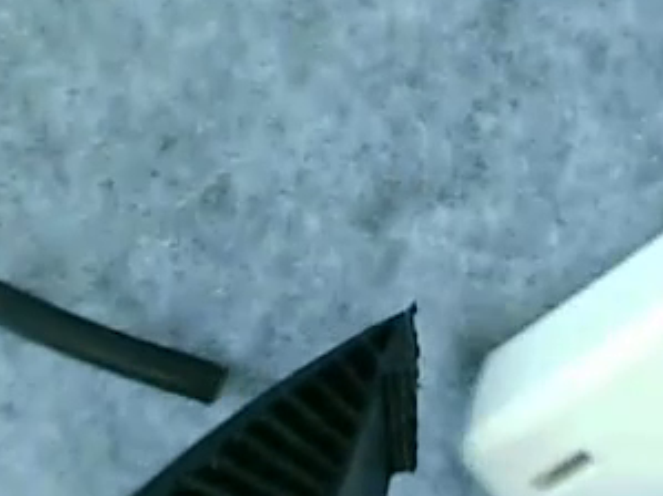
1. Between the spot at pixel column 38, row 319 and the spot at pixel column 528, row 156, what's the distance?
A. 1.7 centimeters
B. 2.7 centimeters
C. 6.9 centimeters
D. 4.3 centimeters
C
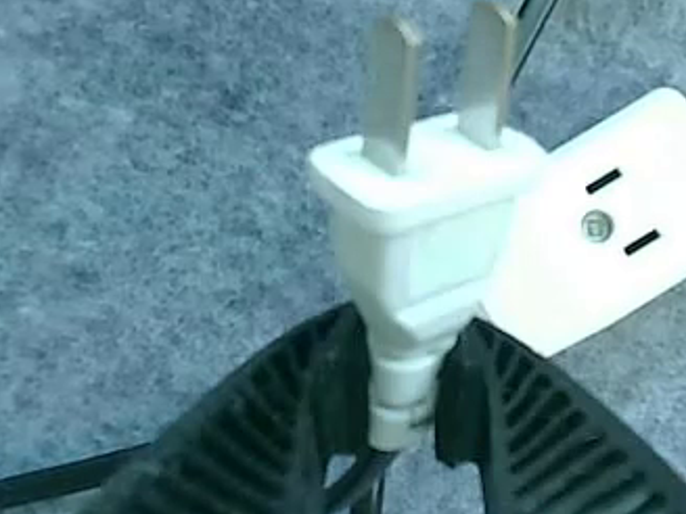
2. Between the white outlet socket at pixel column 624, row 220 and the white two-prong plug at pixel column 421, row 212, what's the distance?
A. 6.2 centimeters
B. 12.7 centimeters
A
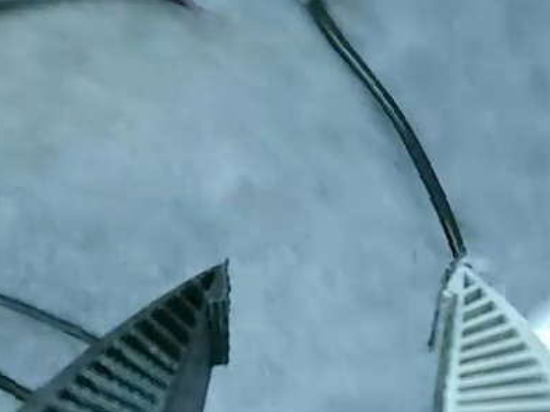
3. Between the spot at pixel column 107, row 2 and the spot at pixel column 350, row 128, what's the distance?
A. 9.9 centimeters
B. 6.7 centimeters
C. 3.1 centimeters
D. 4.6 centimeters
A
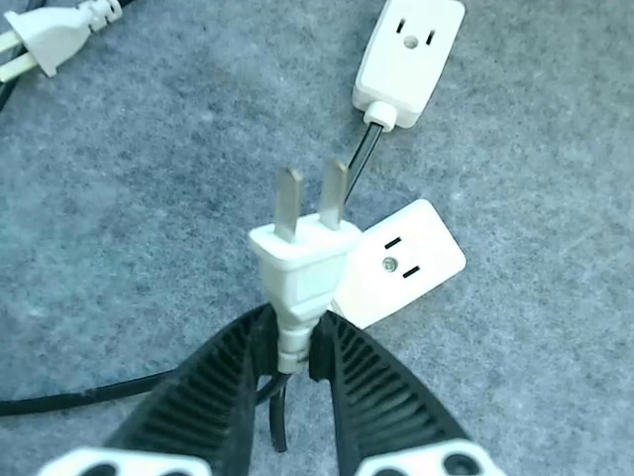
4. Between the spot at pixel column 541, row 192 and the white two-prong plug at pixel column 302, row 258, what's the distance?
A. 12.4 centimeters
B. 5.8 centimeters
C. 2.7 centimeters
A
